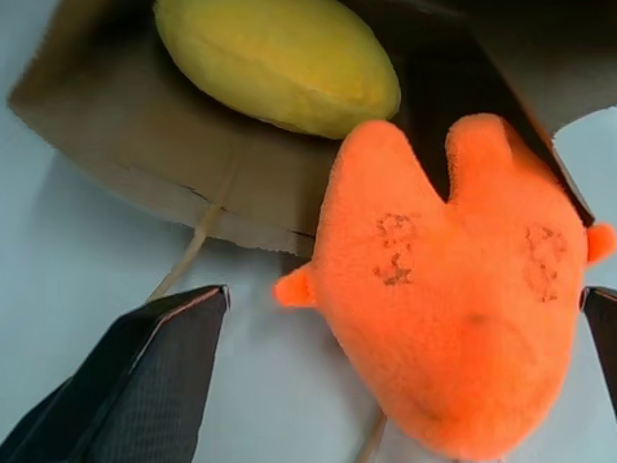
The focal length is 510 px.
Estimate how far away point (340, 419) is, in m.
0.164
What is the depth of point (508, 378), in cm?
12.4
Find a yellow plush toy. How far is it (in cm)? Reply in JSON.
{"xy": [276, 47], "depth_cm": 18.0}
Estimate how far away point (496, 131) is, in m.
0.165
